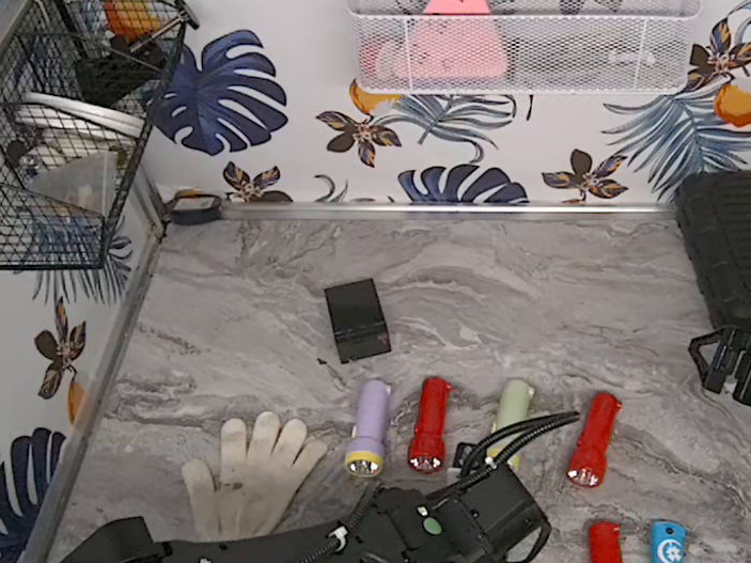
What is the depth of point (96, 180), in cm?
82.4
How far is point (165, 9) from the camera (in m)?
0.958
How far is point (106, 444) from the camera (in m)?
0.989
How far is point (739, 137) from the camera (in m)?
1.175
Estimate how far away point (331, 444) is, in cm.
98.7
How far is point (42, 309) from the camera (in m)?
0.999
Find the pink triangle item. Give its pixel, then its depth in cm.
(455, 37), 92.1 cm
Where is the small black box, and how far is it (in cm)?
(356, 310), 107.2 cm
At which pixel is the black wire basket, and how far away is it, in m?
(29, 155), 0.850 m
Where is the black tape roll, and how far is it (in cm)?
(191, 205), 124.1 cm
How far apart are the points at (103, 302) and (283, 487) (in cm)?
42.0
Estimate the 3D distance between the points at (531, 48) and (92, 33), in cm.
56.1
